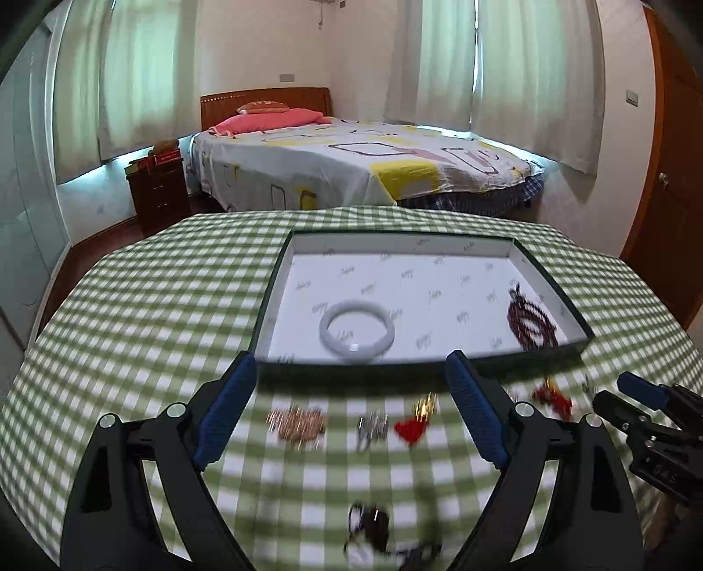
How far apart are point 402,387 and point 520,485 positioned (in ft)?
0.553

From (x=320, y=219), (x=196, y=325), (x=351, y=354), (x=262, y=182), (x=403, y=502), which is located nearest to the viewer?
(x=403, y=502)

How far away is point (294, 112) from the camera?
1.863 meters

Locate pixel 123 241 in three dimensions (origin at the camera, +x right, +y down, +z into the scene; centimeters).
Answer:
(-174.7, -32.3, 150.0)

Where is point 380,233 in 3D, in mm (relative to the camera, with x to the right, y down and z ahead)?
(38, -66, 354)

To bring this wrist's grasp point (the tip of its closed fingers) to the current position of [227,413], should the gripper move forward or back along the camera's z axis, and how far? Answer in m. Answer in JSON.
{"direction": "back", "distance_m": 0.054}

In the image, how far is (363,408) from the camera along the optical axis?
0.190 m

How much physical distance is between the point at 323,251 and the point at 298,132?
51.47 inches

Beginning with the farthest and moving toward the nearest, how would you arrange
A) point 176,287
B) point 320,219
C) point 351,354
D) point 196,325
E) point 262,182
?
point 262,182 > point 320,219 > point 176,287 > point 196,325 > point 351,354

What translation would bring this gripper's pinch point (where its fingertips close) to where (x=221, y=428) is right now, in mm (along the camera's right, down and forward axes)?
(-41, 11, -61)

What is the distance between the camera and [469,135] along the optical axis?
5.126ft

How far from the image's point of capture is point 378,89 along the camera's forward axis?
1.959m

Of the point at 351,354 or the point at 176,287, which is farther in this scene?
the point at 176,287

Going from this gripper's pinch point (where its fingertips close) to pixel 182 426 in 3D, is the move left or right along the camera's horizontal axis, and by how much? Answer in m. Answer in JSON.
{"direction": "left", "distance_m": 0.050}

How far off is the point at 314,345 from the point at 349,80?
2.812 meters

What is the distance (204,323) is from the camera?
0.829ft

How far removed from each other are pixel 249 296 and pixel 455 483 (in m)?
0.271

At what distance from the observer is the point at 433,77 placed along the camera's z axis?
4.774ft

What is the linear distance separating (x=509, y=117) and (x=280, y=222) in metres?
1.638

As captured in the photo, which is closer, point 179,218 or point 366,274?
point 366,274

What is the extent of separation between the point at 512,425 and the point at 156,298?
14.62 inches

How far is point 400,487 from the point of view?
0.138 meters

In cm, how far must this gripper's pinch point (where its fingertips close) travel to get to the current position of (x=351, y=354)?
9.8

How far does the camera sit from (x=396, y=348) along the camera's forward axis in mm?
237

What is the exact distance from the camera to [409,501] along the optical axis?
0.425 ft

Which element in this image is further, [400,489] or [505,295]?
[505,295]

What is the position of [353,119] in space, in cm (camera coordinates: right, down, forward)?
(1.3, -162.7, 233.3)
